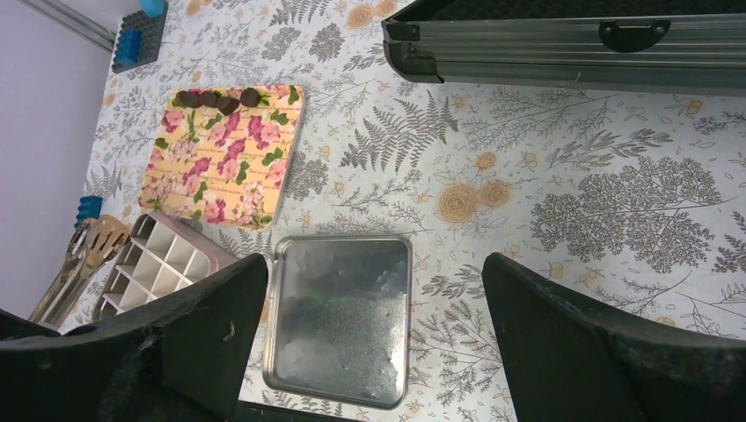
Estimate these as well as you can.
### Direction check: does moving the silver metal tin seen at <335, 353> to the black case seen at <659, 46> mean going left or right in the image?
right

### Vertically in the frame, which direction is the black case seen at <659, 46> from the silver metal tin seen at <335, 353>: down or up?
up

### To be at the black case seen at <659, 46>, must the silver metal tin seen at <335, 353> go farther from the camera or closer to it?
closer

